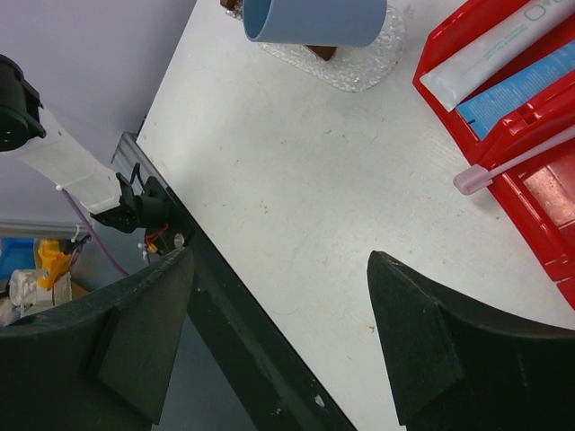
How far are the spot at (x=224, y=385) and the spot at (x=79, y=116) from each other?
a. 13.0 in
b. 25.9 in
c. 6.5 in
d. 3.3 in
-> b.
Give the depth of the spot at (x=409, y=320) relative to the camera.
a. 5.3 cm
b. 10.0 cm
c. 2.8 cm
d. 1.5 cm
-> b.
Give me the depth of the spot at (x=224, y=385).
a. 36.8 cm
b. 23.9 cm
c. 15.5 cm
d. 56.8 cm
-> d.
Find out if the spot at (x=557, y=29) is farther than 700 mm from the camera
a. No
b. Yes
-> a.
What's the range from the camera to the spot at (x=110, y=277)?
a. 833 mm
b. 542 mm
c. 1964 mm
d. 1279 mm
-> a.
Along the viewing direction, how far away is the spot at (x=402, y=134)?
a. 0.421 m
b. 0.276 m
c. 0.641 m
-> a.
